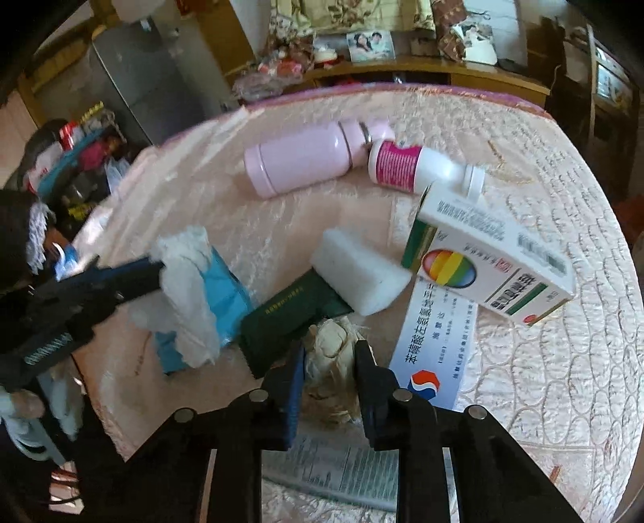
<question>What is the distance between pixel [116, 337] and pixel [139, 441], measured point to point? Give it in meters. Just the number.</question>
<answer>0.139</answer>
<question>camera to pixel [135, 248] distance pls
Give it in meters. Just the number.</question>
<answer>0.310</answer>
<question>What depth would a depth sensor at the camera report for pixel [116, 337]? Give it in meters. Just the number.</question>
<answer>0.224</answer>
